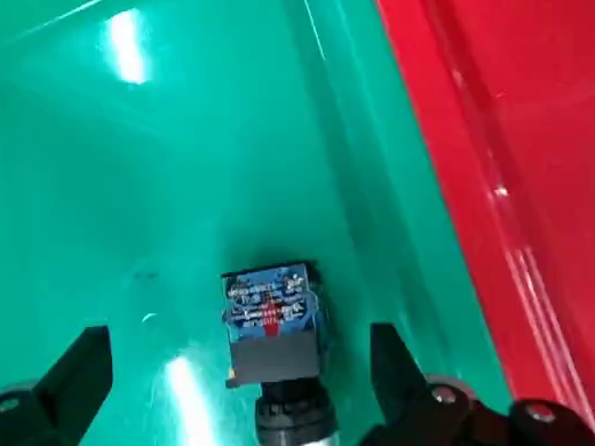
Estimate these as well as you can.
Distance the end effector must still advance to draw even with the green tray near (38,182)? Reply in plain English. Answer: Roughly 0.079m ahead of the tips.
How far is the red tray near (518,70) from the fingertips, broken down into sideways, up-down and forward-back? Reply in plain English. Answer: Approximately 0.107m to the right, 0.093m up and 0.029m forward.
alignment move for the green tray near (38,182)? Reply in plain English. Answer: You'd go 0.112m to the left and 0.041m up.
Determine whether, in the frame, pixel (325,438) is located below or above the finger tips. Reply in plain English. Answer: In the frame, pixel (325,438) is below the finger tips.
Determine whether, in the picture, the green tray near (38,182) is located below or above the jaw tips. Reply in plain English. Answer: In the picture, the green tray near (38,182) is above the jaw tips.
